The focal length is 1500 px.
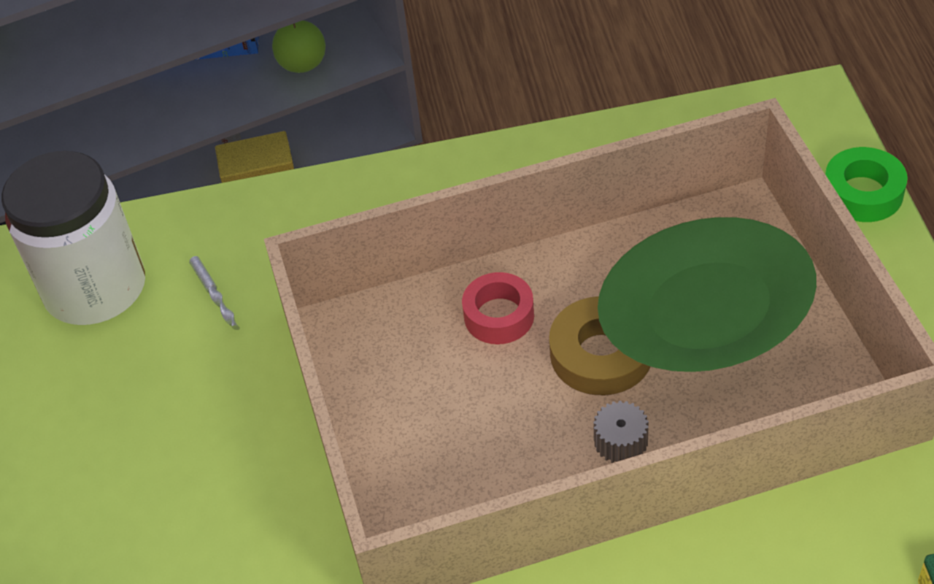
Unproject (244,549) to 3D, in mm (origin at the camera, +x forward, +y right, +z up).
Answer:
(969, -144, -166)

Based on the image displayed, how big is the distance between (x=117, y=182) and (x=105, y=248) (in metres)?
1.191

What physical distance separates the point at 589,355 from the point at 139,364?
1.054 ft

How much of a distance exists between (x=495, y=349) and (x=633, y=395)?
103mm

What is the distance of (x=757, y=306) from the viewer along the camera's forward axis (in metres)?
1.008

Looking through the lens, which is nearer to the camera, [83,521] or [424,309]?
[83,521]

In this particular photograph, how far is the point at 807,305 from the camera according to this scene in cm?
97.8

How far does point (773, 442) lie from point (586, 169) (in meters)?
0.254

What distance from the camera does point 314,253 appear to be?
105.1 cm

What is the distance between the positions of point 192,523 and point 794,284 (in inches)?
16.83

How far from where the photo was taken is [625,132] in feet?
3.870

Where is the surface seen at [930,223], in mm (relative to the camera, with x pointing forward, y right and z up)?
(2048, 631, 94)

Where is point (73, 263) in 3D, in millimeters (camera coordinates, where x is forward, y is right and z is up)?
(1039, -272, 19)

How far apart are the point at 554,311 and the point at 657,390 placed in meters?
0.099

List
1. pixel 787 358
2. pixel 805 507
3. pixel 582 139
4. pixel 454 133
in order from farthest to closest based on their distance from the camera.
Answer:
1. pixel 454 133
2. pixel 582 139
3. pixel 787 358
4. pixel 805 507

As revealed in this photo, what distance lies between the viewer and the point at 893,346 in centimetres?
98.0

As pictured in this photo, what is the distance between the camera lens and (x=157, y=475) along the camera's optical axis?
1.010 metres

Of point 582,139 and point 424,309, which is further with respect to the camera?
point 582,139

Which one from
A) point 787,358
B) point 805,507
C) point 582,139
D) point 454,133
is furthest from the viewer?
point 454,133

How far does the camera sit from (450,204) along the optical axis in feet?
3.459

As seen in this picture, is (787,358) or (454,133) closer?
(787,358)

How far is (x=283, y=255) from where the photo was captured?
1.043 metres

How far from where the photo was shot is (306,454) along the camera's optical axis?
1.012 m
